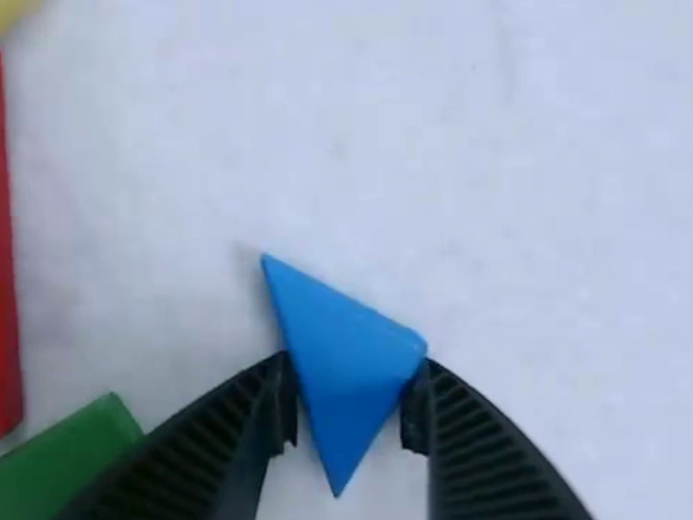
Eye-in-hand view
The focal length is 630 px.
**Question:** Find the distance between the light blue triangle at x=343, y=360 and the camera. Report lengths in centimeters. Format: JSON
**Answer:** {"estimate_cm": 11.1}

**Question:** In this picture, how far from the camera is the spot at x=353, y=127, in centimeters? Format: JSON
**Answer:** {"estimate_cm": 10.8}

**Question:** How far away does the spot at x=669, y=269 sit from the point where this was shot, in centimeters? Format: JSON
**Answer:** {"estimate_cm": 11.8}

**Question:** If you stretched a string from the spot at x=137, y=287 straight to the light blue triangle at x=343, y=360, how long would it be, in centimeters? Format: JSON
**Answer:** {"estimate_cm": 3.9}

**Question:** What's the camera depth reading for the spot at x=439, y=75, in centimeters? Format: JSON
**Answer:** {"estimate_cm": 10.7}

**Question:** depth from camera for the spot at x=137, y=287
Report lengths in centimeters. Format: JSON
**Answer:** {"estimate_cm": 11.1}

